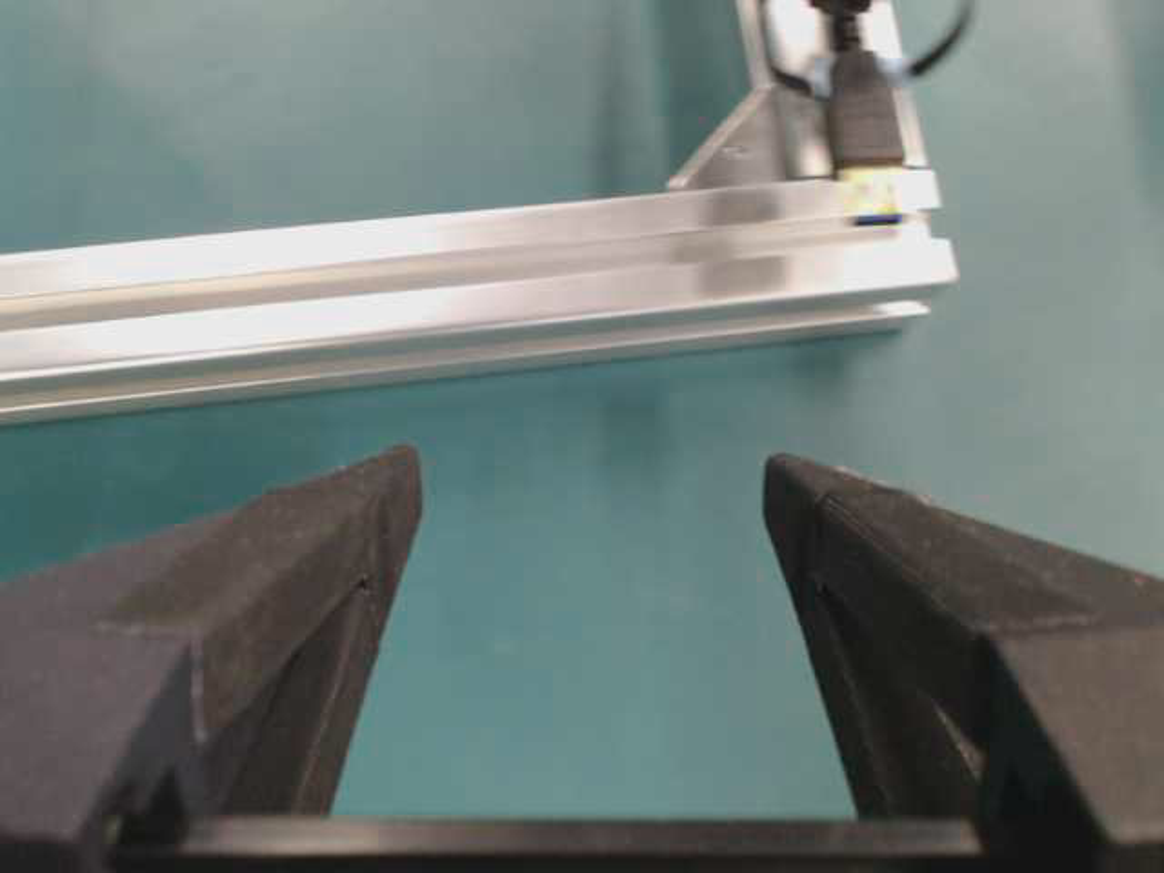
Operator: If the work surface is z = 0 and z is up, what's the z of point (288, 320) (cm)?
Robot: 2.8
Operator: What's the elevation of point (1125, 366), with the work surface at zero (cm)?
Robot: 0.0
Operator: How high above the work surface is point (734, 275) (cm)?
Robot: 2.9
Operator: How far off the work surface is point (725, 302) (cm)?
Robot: 2.9
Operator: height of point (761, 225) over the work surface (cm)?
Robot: 2.8
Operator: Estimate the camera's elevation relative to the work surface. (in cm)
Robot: 26.8
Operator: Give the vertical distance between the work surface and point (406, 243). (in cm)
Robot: 2.7
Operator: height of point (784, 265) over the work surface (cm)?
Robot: 2.9
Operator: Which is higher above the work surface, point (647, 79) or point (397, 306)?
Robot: point (397, 306)
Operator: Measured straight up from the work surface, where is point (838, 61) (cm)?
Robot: 6.3
